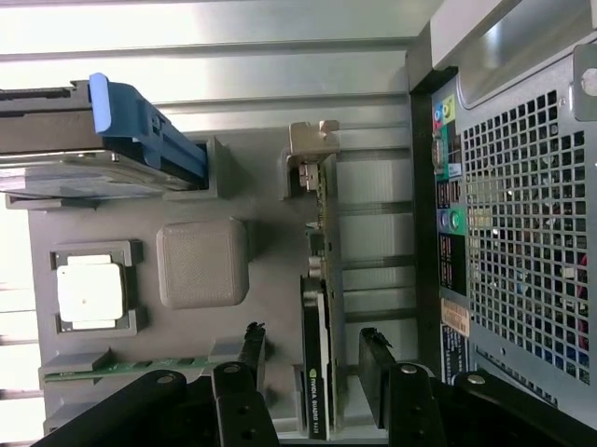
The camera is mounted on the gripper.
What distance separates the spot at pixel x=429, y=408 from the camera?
About 3.3 inches from the camera.
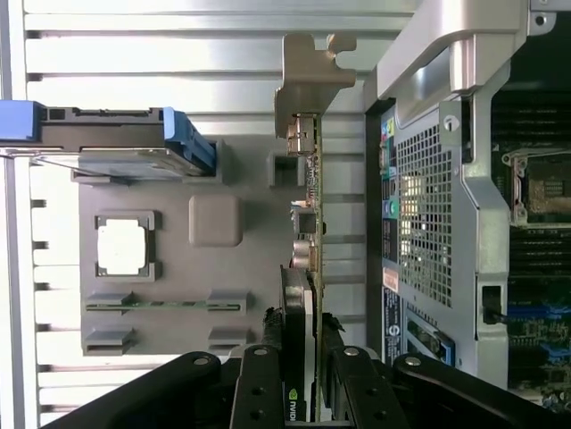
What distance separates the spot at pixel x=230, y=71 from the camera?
About 13.3 inches from the camera.
